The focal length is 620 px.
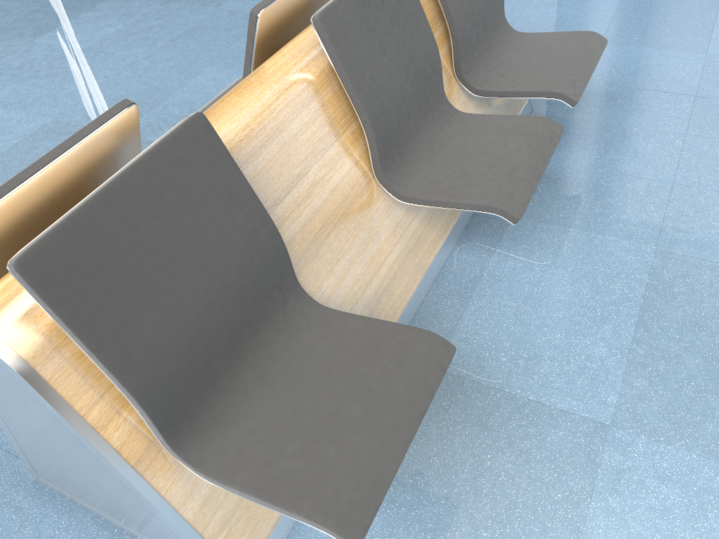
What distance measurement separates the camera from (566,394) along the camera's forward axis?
1721 millimetres

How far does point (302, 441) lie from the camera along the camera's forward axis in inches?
49.3

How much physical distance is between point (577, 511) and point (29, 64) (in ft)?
12.9

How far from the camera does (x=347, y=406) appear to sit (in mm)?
1292

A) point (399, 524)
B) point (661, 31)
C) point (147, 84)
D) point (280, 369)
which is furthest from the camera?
point (147, 84)

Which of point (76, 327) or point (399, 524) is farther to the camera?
point (399, 524)

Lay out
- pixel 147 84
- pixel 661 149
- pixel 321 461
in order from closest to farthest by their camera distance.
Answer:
1. pixel 321 461
2. pixel 661 149
3. pixel 147 84

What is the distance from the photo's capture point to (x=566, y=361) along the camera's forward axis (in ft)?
5.90

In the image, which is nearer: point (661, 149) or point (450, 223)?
point (450, 223)

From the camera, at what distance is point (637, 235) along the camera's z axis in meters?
2.14

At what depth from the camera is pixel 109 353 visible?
42.8 inches

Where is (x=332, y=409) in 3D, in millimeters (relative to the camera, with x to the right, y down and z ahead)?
(-56, 292, 1296)

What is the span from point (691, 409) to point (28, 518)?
1768mm

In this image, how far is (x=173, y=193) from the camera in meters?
1.20

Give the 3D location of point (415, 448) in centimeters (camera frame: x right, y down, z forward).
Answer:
(15, 47, 165)

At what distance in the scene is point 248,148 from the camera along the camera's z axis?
56.9 inches

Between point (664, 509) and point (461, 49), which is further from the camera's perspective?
point (461, 49)

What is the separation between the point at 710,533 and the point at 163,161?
144cm

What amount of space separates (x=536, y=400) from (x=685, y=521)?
0.44m

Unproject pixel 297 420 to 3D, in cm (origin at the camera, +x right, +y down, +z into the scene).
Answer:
(-13, 31, 130)

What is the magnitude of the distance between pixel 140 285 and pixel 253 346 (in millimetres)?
338

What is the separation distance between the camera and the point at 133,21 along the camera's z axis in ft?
13.7

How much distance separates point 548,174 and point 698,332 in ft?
2.87
